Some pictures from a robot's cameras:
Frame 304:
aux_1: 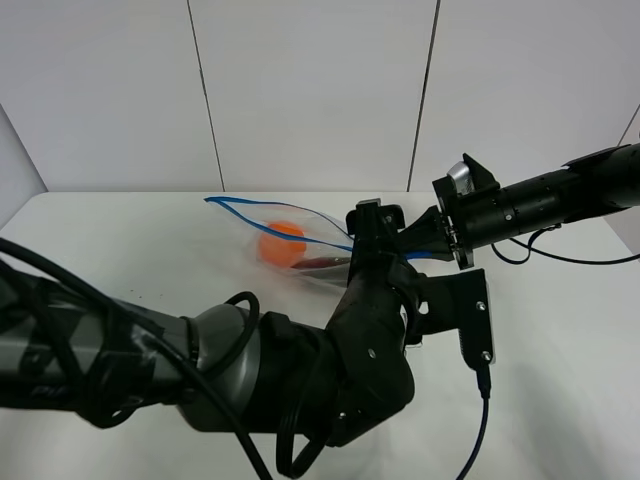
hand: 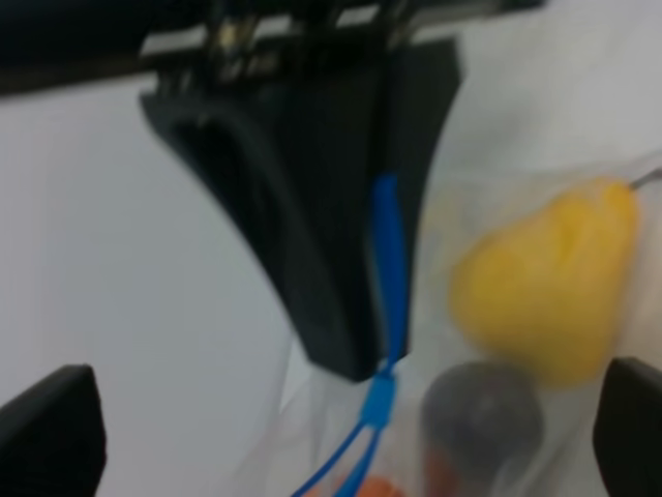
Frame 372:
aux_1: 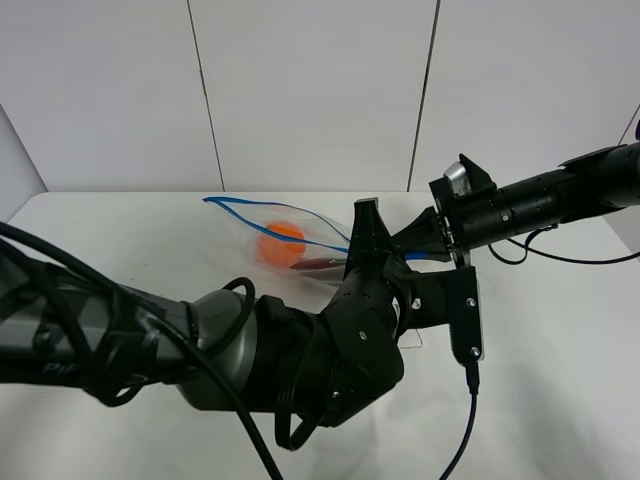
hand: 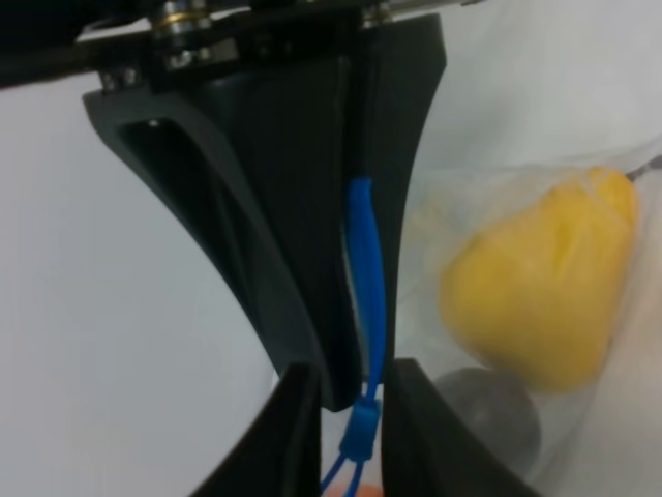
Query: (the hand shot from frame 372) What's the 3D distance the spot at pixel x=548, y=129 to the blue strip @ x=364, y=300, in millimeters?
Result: About 168 millimetres.
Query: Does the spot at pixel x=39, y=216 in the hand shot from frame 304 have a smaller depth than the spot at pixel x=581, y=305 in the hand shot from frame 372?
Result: Nope.
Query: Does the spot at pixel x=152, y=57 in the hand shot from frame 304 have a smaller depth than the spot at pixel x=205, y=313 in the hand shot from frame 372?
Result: Yep.
